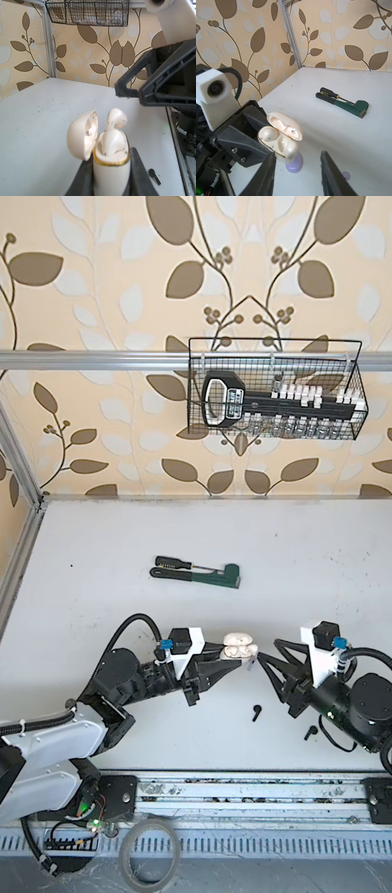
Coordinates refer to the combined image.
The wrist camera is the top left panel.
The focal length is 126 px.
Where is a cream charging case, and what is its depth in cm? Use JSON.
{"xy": [111, 167], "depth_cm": 7.4}
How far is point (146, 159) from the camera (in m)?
0.32
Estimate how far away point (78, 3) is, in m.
0.64
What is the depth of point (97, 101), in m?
0.57
